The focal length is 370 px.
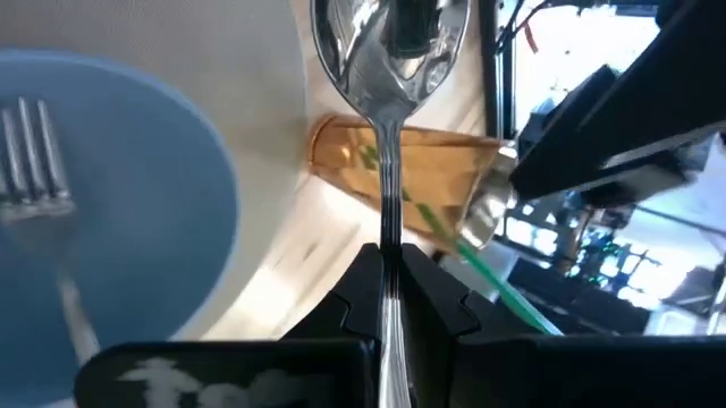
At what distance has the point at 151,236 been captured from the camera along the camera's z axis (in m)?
0.207

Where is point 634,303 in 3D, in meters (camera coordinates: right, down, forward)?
(2.711, 1.001, 3.632)

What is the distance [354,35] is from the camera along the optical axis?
8.5cm

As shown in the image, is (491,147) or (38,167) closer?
(38,167)

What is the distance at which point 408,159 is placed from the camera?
0.876 feet

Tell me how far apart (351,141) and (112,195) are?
0.167 meters

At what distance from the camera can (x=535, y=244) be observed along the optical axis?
358.6 centimetres

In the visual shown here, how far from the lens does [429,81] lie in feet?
0.312

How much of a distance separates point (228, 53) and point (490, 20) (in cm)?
36.9

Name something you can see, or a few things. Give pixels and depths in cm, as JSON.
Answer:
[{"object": "amber tumbler", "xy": [414, 176], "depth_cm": 26.1}, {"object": "spoon", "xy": [389, 68], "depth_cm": 9.0}]

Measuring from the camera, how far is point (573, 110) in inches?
5.78

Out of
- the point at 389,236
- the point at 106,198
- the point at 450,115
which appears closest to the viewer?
the point at 389,236

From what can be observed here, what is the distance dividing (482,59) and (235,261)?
1.439ft

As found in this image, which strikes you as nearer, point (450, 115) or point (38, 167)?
point (38, 167)

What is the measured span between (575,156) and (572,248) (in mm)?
3672

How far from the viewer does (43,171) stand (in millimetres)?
175

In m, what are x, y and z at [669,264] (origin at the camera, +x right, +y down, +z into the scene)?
(3.007, 0.608, 3.567)

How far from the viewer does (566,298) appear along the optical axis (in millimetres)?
3852
